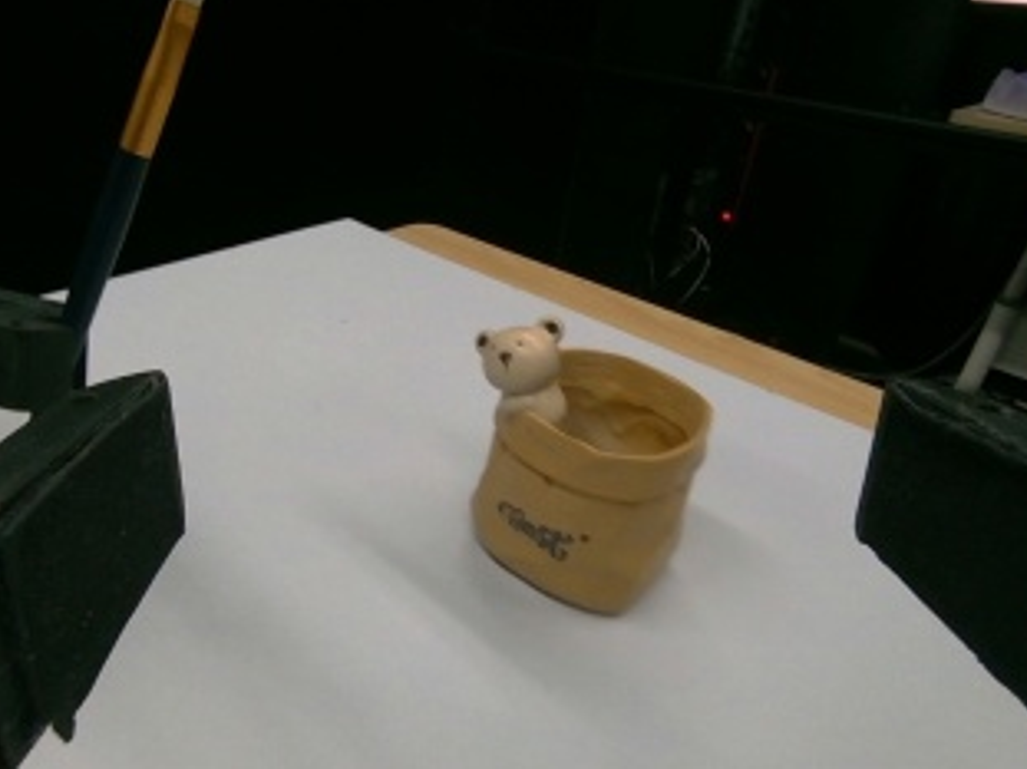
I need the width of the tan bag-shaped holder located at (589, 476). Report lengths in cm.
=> About 7.1 cm
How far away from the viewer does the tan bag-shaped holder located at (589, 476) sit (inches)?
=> About 9.6 in
